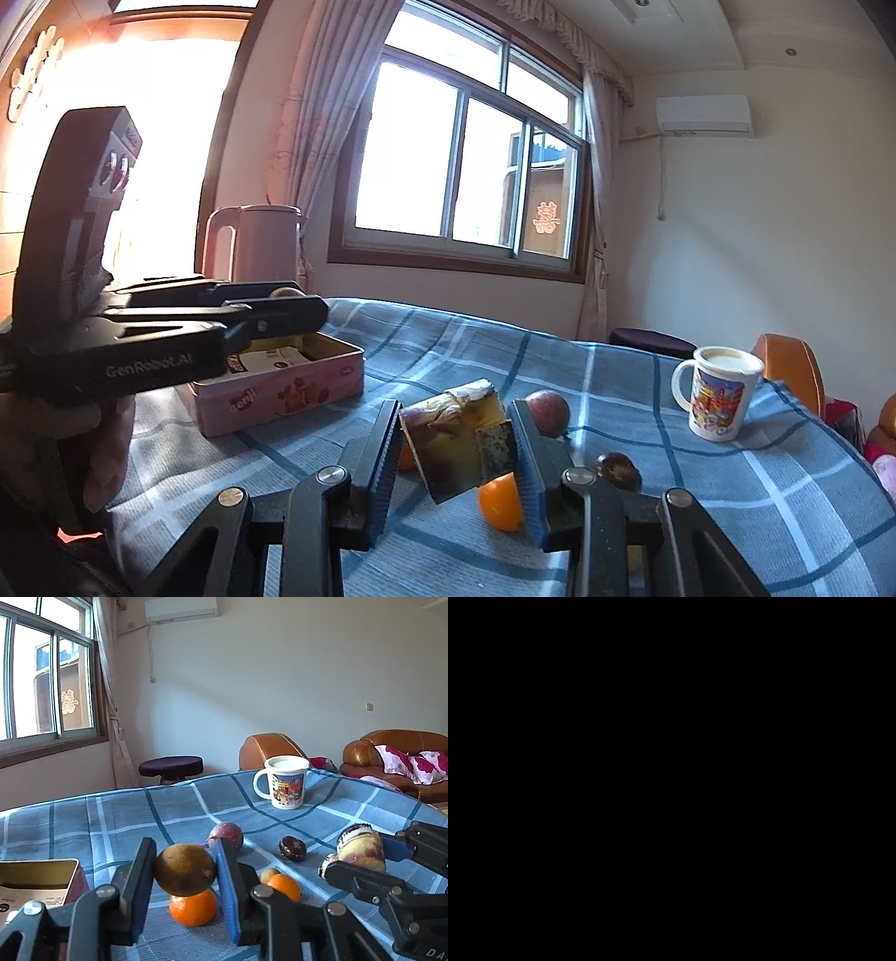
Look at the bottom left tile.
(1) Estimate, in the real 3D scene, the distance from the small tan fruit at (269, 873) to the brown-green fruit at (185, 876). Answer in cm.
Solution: About 19.7 cm, straight-line.
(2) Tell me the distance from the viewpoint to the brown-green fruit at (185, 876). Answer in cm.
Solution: It's about 9.9 cm away.
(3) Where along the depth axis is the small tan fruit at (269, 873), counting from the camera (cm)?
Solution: Depth: 27.0 cm.
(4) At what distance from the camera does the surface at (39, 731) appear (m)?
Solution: 1.381 m, roughly.
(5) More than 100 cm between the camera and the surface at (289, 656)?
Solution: Yes.
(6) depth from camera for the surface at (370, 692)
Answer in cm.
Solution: The camera is 245.6 cm from the surface at (370, 692).
